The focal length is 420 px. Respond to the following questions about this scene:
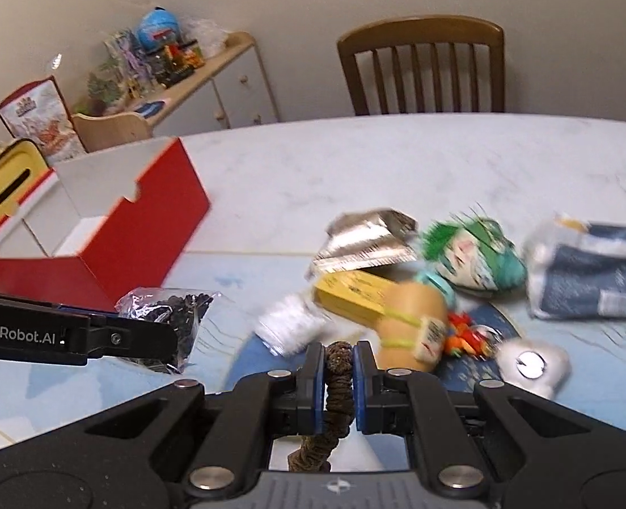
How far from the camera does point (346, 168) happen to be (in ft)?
1.76

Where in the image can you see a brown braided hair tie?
(335, 406)

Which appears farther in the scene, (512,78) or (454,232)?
(512,78)

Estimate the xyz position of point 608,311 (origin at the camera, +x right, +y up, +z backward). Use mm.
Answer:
(228, -45, -270)

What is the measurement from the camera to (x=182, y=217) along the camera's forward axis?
49.2 centimetres

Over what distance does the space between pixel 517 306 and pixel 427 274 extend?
0.08m

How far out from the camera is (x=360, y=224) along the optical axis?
1.223 ft

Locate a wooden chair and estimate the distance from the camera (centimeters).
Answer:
[423, 32], 98.0 centimeters

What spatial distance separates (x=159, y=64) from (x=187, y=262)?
2.806ft

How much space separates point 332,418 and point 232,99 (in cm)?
113.7

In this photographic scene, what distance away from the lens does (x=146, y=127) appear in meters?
0.81

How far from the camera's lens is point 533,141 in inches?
19.08

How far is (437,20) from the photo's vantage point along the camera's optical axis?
946 mm

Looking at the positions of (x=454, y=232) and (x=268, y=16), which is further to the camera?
(x=268, y=16)

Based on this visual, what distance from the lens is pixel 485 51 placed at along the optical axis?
0.97 meters

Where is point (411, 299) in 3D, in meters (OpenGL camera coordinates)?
(0.067, -0.031, -0.285)

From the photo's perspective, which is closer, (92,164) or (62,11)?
(92,164)

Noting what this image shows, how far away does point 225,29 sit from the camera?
47.70 inches

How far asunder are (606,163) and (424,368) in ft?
1.21

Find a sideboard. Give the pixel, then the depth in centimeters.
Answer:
[206, 89], 100.7 centimeters
